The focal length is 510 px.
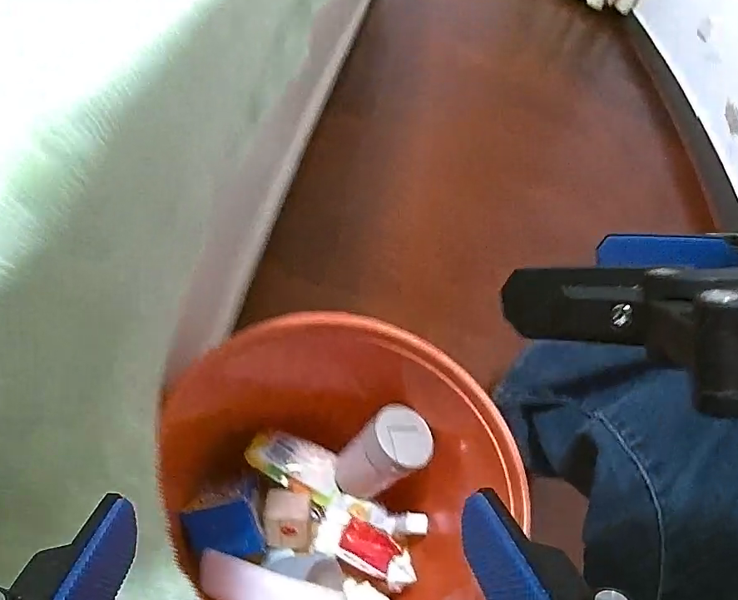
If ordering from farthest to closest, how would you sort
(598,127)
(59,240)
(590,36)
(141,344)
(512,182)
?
(590,36), (598,127), (512,182), (141,344), (59,240)

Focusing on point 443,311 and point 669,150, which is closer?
point 443,311

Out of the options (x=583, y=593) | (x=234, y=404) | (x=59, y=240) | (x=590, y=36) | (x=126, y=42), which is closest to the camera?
(x=583, y=593)

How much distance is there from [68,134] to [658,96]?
1802mm

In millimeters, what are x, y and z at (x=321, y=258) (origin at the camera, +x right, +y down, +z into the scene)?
(-63, -57, 693)

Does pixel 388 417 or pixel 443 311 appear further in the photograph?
pixel 443 311

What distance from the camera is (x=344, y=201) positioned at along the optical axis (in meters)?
0.76

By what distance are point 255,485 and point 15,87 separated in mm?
350

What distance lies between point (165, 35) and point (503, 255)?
27.51 inches

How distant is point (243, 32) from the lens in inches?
8.17

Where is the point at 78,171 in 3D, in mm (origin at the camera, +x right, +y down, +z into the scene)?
(-73, -36, 114)

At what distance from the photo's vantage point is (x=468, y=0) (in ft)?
4.47

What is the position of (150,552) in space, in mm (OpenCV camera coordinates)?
(-93, 107, 187)

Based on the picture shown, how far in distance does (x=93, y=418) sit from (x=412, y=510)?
321 millimetres

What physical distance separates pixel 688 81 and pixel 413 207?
51.69 inches

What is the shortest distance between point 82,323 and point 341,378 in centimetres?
25.8

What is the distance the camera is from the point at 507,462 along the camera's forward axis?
319 mm

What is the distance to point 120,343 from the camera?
164 mm

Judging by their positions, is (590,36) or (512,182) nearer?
(512,182)

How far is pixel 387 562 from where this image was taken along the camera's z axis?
361 millimetres

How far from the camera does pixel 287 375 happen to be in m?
0.36

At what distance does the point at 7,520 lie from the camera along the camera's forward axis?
9.9 cm

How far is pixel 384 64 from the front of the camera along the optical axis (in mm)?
1010
